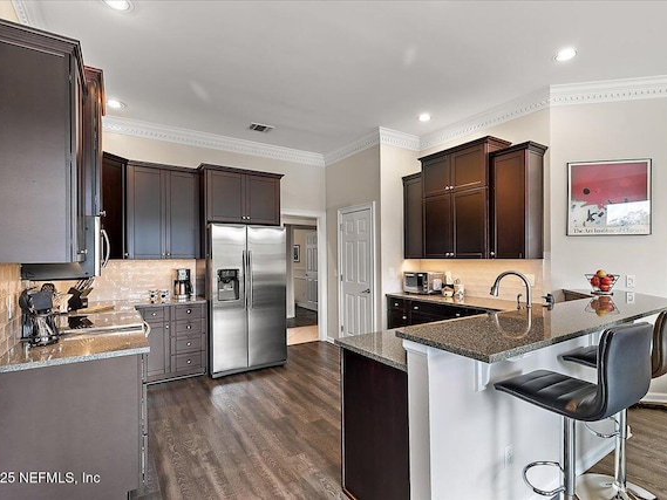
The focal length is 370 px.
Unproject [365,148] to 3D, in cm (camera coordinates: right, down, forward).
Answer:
(45, -144, 522)

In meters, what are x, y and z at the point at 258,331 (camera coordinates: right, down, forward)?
(-0.91, 1.01, 4.60)

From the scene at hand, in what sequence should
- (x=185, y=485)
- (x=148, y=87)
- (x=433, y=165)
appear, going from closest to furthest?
(x=185, y=485) → (x=148, y=87) → (x=433, y=165)

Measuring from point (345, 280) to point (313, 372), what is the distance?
1624mm

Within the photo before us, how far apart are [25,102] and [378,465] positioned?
2.45 meters

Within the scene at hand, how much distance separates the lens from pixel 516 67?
3.21 meters

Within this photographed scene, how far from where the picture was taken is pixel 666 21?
2555 millimetres

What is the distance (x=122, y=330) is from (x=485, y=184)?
3556 millimetres

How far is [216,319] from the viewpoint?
4.35 metres

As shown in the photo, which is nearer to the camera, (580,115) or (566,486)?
(566,486)

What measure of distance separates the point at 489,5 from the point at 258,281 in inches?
139

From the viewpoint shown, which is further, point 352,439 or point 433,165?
point 433,165

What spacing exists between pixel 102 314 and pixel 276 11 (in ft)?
9.69

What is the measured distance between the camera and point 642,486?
2.17 m

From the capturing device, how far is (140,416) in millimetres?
2107

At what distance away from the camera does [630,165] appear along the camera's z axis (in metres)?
3.42

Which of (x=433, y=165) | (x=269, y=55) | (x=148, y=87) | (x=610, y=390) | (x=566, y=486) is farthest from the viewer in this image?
(x=433, y=165)

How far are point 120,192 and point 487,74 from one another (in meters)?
4.05

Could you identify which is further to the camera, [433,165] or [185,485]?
[433,165]

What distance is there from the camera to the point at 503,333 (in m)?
1.66

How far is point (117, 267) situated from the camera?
4493 mm

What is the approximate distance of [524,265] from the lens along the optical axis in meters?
3.90

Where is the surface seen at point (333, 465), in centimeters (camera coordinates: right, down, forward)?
(0, 143, 247)
